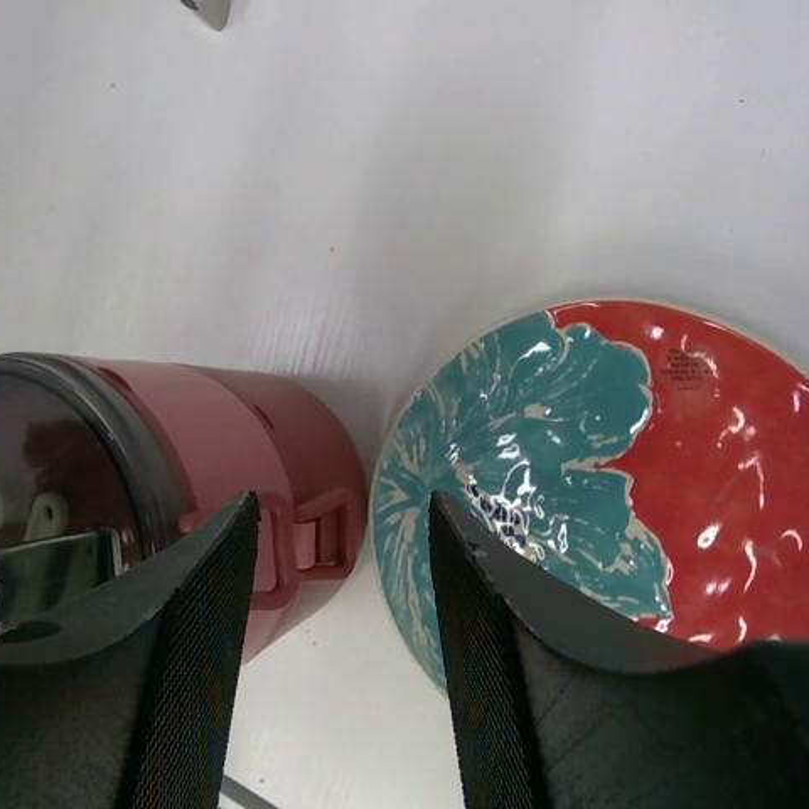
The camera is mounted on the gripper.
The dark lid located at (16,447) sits 14.6 cm from the gripper's fingertips.
